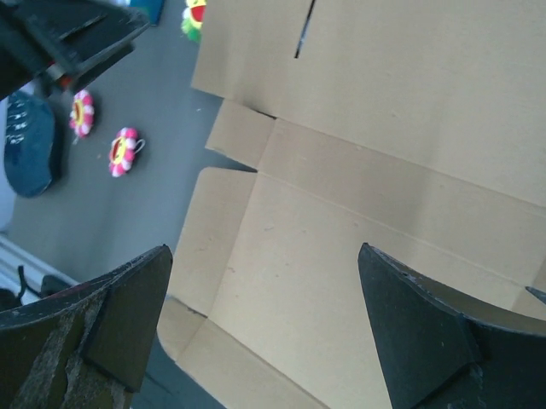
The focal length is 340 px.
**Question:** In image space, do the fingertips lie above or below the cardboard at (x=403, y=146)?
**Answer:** below

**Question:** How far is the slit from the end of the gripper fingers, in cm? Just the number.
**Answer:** 26.1

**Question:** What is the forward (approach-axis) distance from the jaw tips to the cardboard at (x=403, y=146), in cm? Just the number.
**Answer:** 15.0

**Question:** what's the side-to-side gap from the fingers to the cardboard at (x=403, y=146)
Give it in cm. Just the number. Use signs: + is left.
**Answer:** -11.9

